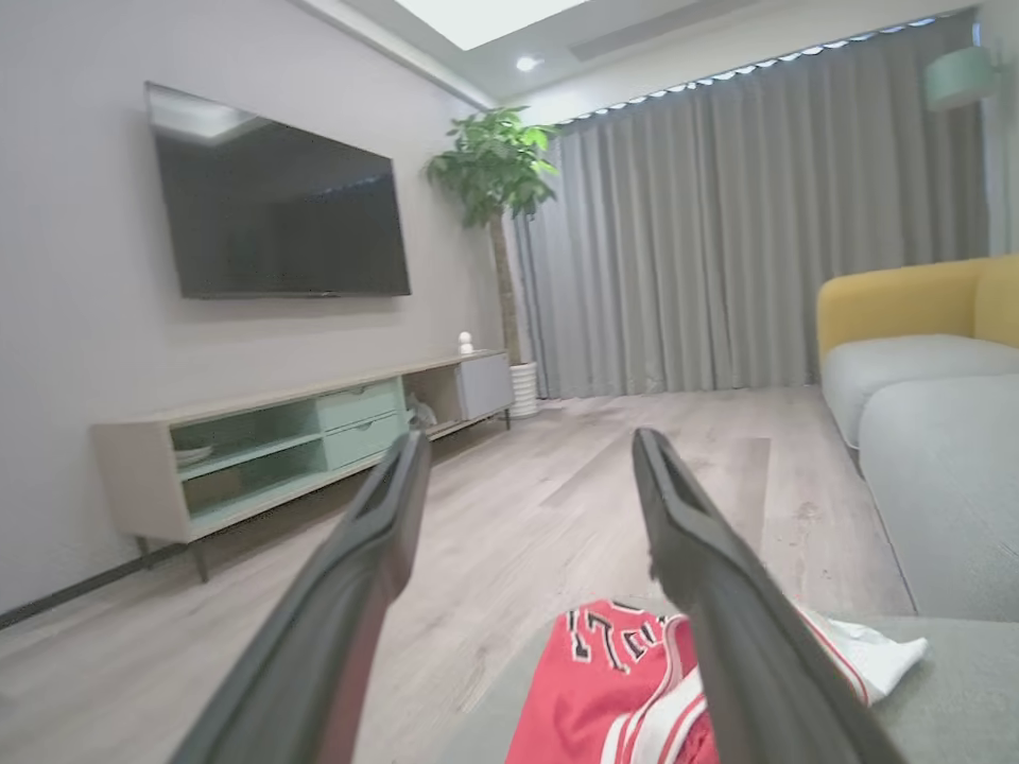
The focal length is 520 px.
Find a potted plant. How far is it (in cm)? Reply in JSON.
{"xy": [495, 170], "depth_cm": 309.7}
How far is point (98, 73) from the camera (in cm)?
159.8
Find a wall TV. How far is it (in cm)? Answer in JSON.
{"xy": [274, 206], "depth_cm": 205.0}
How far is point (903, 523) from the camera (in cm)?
87.7
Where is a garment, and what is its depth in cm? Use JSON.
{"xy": [612, 690], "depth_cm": 30.9}
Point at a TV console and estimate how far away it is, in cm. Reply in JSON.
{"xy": [294, 435], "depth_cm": 196.8}
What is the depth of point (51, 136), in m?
1.488
